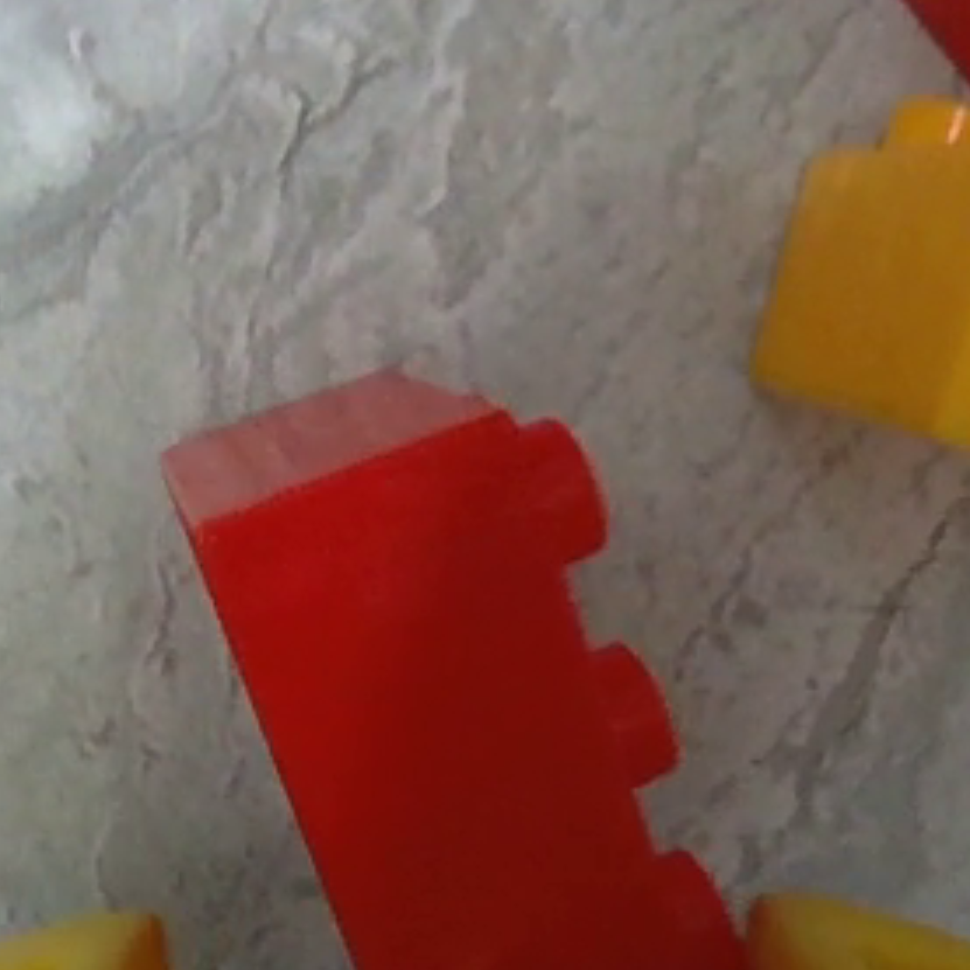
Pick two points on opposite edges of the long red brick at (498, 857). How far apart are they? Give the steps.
Physical span ≈ 2.0 cm
Edge pixels: (338, 917), (644, 804)
Span in pixels = √((644 - 338)² + (917 - 804)²) = 326 px
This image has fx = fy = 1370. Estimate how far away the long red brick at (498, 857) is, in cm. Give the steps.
Distance = focal length · physical span / span in pixels = 1370 · 2.0 / 326 = 8.4 cm
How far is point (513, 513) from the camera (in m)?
0.08
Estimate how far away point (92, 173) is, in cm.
10.2
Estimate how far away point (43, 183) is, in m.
0.10
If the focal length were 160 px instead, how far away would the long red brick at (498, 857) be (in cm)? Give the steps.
Distance = focal length · physical span / span in pixels = 160 · 2.0 / 326 = 1.0 cm
